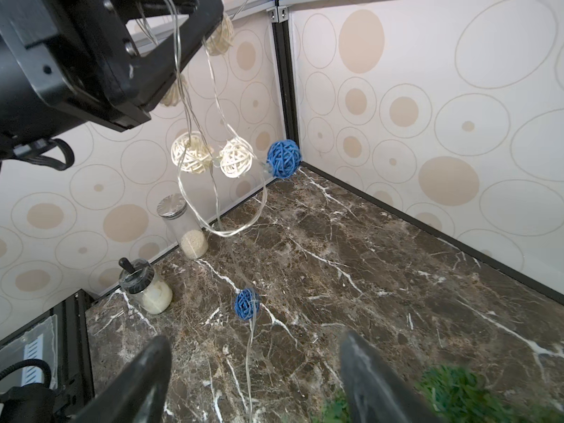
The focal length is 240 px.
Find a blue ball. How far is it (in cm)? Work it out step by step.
Pixel: (247, 297)
Edges: (236, 314), (256, 294)
Span in the image = √((256 − 236)² + (314 − 294)²) = 28 px
True span ≈ 5.4 cm
Depth = focal length × true span / span in the image = 240 × 5.4 / 28 = 46.3 cm
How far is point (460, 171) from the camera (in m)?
0.453
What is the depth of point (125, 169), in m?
0.550
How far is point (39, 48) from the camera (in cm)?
9.7
